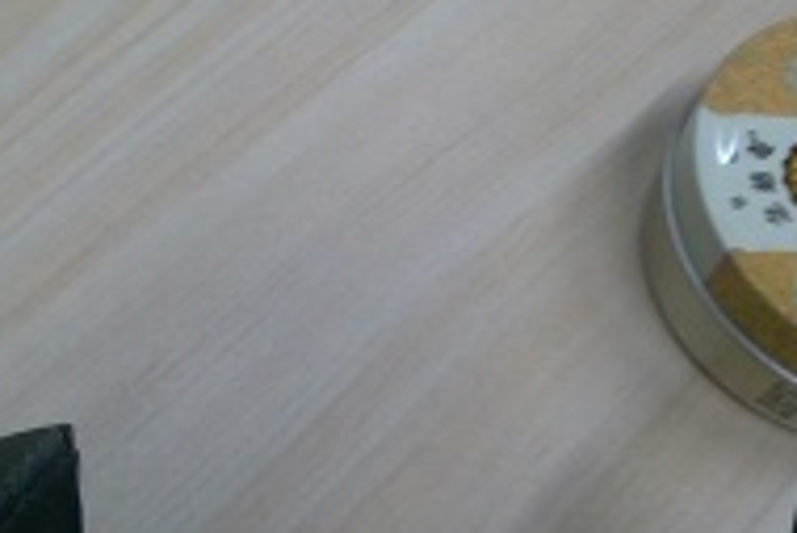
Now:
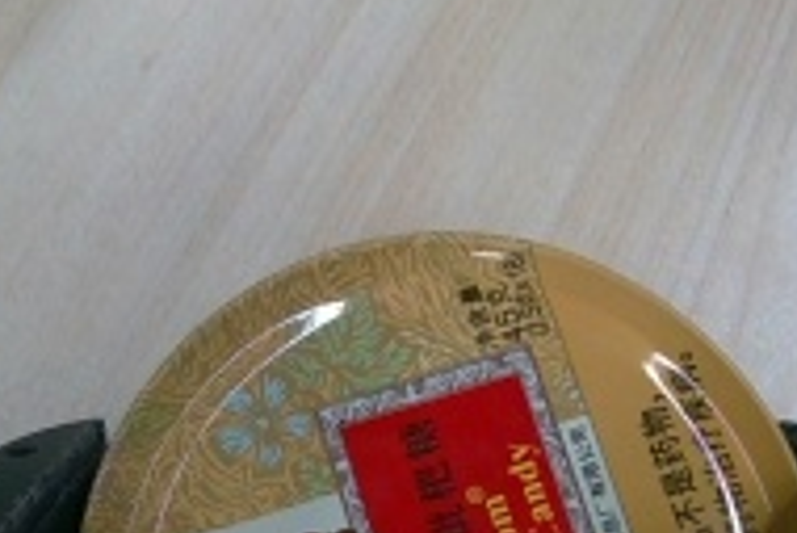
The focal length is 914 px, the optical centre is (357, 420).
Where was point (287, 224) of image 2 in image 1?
[769, 13]
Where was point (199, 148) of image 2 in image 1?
out of view
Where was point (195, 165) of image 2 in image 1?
out of view
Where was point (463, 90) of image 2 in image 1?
out of view
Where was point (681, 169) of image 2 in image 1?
out of view
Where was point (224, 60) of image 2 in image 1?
out of view
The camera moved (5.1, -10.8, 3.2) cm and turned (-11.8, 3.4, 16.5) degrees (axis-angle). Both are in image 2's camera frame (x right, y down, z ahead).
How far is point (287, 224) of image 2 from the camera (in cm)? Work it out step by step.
Same point in image 1: (769, 13)
Lens distortion: small
Without the rotation = (769, 13) rotated by (11.8, -3.4, -16.5) degrees = (583, -335)
Disparity in y = -335 - 224 = -559 px
Pixels from centre = -335 - 420 = -755 px
Depth = (focal length * move down - pixels from centre * move ahead) / disparity = (914 * (-10.8) - (-755) * 3.2) / (-559) = (-9871.2 - (-2416)) / (-559) = -7455.2 / (-559) = 13.3 cm
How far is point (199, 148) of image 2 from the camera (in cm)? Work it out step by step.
Same point in image 1: out of view, so can't triangulate
Depth by eye: about 13.3 cm
